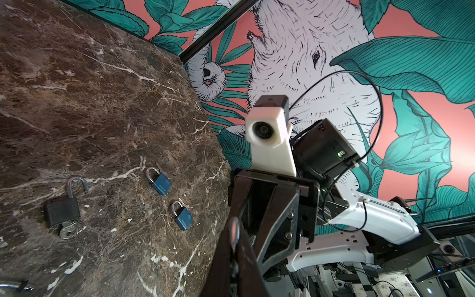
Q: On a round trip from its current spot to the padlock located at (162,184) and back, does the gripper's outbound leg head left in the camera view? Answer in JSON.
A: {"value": "yes"}
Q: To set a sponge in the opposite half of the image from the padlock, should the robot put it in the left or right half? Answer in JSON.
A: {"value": "right"}
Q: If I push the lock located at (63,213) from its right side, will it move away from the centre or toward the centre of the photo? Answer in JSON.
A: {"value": "away from the centre"}
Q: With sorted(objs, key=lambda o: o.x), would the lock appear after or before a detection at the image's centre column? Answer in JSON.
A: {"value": "before"}
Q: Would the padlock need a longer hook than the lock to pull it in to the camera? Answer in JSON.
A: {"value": "yes"}
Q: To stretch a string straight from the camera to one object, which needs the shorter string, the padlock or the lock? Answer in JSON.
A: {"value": "the lock"}
